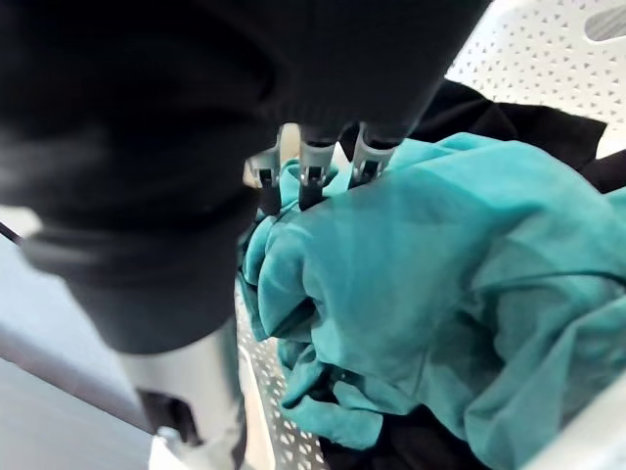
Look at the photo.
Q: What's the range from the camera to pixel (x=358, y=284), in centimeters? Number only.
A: 11
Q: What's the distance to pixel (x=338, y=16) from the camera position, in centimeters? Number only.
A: 4
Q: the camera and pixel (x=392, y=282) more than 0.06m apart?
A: yes
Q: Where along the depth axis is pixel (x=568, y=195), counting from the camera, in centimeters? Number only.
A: 9
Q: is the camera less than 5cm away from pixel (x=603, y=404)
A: no
